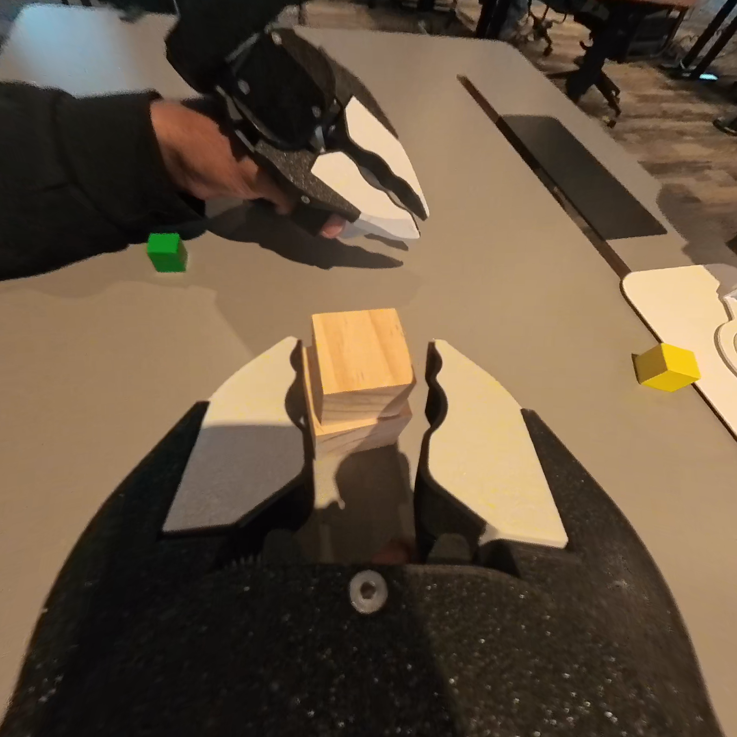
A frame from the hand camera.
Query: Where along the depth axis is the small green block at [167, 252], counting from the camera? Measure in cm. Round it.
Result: 24 cm.
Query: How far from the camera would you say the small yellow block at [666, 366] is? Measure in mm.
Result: 243 mm.
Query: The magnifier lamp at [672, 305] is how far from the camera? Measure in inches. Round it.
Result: 12 in.
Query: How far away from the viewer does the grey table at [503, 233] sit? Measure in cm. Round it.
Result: 33 cm.
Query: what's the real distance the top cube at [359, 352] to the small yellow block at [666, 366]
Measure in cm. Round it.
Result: 25 cm.
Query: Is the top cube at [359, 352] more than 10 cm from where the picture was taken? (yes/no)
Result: Yes.
